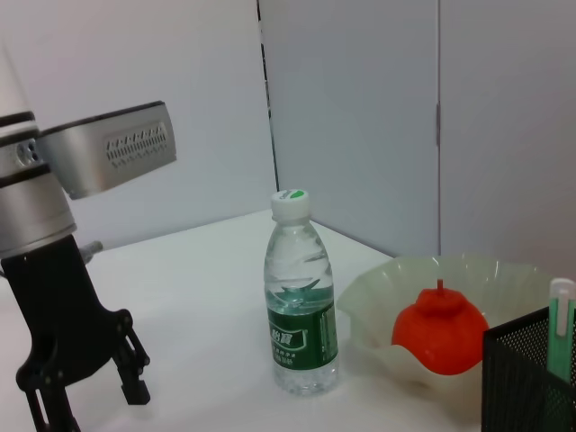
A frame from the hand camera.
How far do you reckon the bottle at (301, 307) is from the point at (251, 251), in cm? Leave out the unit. 37.4
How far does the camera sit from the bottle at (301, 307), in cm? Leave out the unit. 45.2
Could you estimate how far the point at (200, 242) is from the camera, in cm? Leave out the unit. 87.6
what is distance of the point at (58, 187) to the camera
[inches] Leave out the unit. 14.2
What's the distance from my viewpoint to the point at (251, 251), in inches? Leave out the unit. 32.3
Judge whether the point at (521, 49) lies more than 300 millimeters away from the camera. Yes
